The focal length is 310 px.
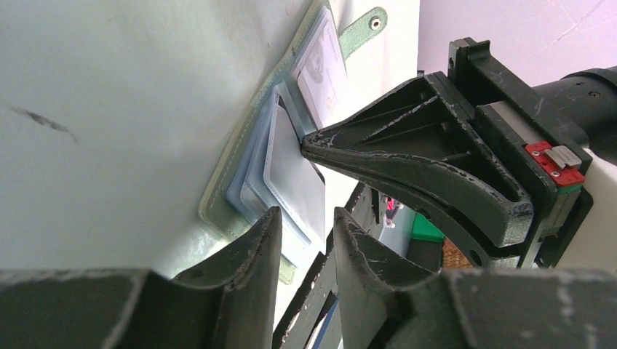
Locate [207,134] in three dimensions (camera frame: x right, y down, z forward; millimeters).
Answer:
(-42, -17, 128)

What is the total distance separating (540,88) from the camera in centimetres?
14.1

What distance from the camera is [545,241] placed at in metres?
0.122

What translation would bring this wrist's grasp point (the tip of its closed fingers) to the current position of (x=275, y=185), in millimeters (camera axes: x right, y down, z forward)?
(-16, -13, 8)

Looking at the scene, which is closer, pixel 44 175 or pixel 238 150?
pixel 44 175

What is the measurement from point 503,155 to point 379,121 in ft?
0.244

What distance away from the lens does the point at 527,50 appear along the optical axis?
22.73 inches

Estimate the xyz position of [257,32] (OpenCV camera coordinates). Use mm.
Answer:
(-25, -69, 150)

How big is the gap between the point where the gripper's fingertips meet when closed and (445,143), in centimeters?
7.6

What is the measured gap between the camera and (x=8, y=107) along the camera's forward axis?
0.071 metres

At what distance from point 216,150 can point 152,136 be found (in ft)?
0.104

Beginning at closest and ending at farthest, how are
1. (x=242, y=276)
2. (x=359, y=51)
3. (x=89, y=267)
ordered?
(x=242, y=276)
(x=89, y=267)
(x=359, y=51)

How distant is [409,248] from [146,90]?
79.6cm

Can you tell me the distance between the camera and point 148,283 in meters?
0.033

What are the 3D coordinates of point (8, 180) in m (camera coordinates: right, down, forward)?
(-0.071, 0.001, 0.072)

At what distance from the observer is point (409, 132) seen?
0.166m

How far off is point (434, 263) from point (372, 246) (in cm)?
73.6

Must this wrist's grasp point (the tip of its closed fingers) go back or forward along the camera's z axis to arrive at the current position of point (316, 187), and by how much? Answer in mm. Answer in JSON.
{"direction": "forward", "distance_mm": 63}

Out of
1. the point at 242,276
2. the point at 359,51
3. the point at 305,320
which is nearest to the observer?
the point at 242,276

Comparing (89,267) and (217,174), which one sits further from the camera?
(217,174)

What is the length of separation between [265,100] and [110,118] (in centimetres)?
7.5

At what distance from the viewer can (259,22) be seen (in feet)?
0.495

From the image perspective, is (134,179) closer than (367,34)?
Yes

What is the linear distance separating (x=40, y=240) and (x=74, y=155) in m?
0.023

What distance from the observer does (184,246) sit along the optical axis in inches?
4.88

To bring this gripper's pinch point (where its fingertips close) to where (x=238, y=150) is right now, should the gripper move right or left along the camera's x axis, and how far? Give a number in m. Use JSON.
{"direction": "left", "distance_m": 0.031}

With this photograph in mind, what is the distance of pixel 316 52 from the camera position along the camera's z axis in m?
0.185
